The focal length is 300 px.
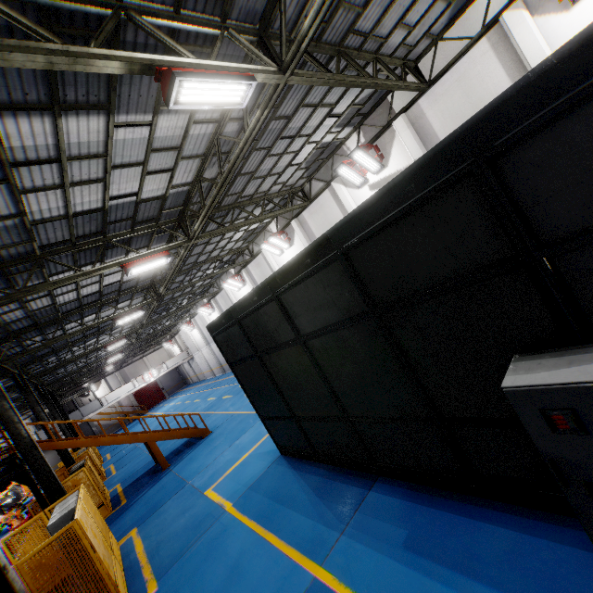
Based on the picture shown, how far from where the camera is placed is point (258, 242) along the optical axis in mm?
21812

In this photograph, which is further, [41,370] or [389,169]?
[41,370]

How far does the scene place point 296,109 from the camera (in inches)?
380

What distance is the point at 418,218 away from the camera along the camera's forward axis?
3.40 meters

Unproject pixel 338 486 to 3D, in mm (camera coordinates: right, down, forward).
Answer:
(894, 4039, 6289)

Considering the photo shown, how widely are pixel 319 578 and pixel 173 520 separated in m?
6.37

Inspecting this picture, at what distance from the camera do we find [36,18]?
13.7ft

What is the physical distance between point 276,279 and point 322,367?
195 centimetres

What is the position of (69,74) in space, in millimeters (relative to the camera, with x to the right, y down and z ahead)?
(-3890, -3795, 5070)

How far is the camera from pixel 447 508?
4.51 m

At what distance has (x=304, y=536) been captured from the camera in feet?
18.2

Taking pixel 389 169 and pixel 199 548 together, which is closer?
pixel 199 548

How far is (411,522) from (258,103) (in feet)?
33.4

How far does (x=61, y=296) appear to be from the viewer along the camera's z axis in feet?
43.0

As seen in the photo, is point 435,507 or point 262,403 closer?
point 435,507

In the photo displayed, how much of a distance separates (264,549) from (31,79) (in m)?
9.29

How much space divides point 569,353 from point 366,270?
2294mm

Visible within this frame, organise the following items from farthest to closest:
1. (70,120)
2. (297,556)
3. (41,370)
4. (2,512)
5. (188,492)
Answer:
(41,370), (2,512), (188,492), (70,120), (297,556)

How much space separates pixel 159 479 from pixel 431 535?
12.8 m

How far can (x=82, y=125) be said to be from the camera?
608cm

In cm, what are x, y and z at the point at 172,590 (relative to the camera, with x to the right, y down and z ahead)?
(-255, 607, 612)

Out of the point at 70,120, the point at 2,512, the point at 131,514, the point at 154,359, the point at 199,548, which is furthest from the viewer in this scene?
the point at 154,359

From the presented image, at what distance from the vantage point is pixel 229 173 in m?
8.70
